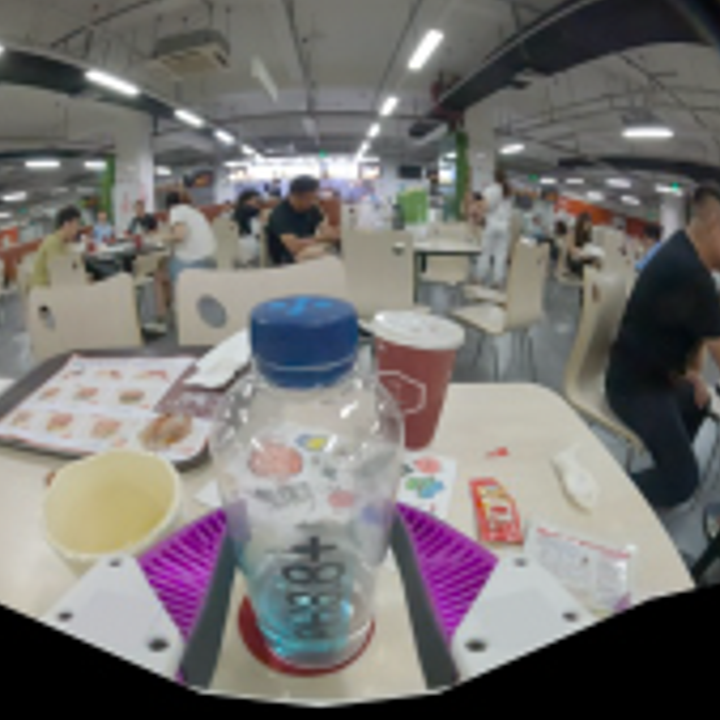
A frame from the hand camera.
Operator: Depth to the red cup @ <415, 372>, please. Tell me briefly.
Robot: Around 33.7 cm.
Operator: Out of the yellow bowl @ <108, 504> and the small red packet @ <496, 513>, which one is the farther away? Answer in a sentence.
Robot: I think the small red packet.
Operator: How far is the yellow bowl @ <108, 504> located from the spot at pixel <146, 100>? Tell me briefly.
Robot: Roughly 565.7 cm in a straight line.
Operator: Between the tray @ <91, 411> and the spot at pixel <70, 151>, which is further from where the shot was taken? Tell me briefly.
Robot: Probably the spot at pixel <70, 151>.
